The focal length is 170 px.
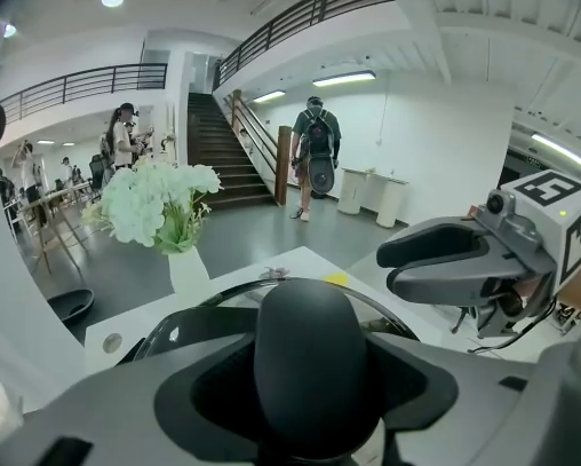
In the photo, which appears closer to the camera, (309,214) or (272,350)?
(272,350)

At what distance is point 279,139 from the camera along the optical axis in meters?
2.592

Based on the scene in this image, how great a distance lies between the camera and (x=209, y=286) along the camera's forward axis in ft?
1.079

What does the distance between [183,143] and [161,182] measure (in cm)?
217.8

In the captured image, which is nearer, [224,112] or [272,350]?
[272,350]

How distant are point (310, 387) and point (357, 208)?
3.054 metres

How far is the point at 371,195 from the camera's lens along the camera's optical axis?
2.908 metres

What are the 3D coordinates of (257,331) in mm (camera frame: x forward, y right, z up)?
(94, -21, -59)

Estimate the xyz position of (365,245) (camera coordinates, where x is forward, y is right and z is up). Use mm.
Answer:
(1877, 863, -138)

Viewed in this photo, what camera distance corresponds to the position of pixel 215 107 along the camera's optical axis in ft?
13.889

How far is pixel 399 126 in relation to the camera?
89.28 inches

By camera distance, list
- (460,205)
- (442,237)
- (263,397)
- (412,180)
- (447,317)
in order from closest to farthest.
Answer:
(263,397), (442,237), (447,317), (460,205), (412,180)

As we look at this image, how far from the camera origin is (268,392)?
6.4cm

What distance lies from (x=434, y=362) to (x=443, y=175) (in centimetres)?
302.5

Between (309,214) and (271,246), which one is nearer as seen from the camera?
(271,246)

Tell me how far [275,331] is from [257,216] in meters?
2.390

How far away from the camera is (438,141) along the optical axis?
1887mm

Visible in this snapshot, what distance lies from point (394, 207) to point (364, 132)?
60.04 inches

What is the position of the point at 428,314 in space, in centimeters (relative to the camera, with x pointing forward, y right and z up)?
(126.5, 133.2, -77.6)

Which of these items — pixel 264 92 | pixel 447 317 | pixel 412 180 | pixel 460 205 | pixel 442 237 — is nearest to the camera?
pixel 442 237

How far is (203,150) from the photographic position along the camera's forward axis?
3005mm

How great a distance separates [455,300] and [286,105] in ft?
16.991

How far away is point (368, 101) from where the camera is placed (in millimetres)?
2532
